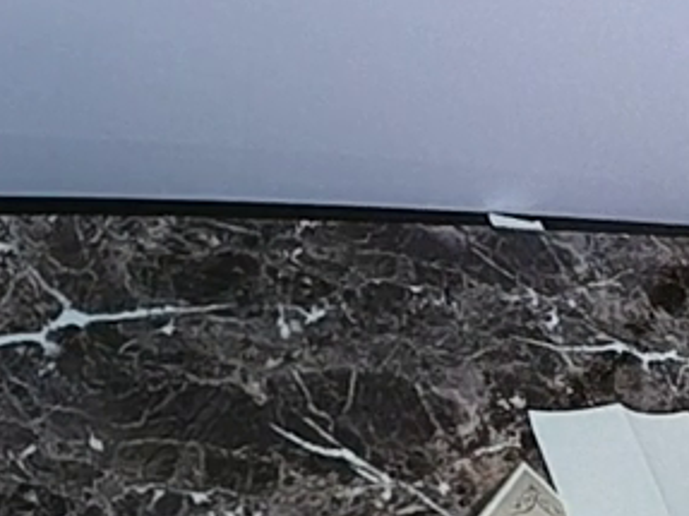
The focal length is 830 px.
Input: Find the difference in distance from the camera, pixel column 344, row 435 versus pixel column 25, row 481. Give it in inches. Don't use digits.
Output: Four inches.
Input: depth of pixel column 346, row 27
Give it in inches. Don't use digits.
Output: Twenty-one inches.
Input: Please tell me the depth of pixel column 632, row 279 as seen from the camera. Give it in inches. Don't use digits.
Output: Thirty inches.
